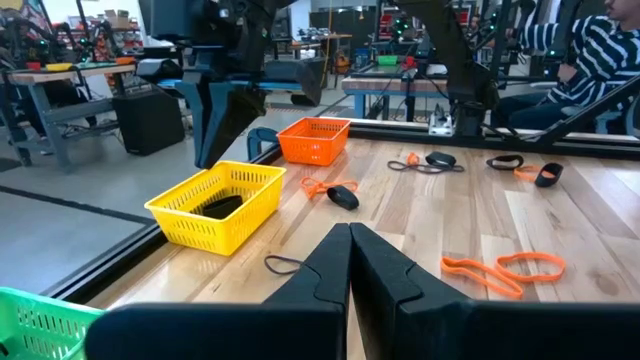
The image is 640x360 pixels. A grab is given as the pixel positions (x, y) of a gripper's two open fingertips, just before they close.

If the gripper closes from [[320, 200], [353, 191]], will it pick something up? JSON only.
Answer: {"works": true}

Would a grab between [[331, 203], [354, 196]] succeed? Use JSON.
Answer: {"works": true}

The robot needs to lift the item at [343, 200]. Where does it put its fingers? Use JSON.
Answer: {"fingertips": [[330, 208], [363, 197]]}

